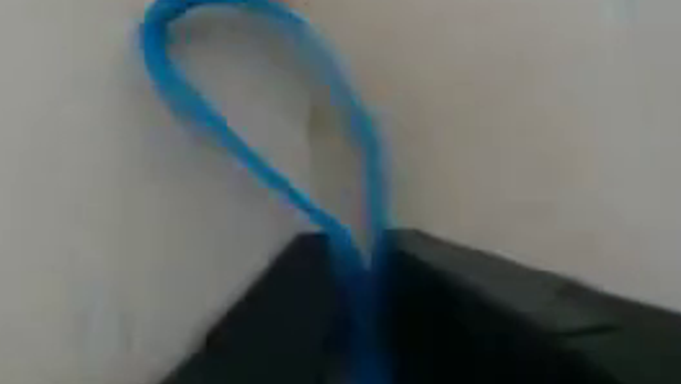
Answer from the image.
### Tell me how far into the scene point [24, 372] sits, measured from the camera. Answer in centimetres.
Approx. 9.8cm.

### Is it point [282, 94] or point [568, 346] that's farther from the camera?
Point [282, 94].

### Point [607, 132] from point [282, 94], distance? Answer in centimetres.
Approx. 4.4cm.

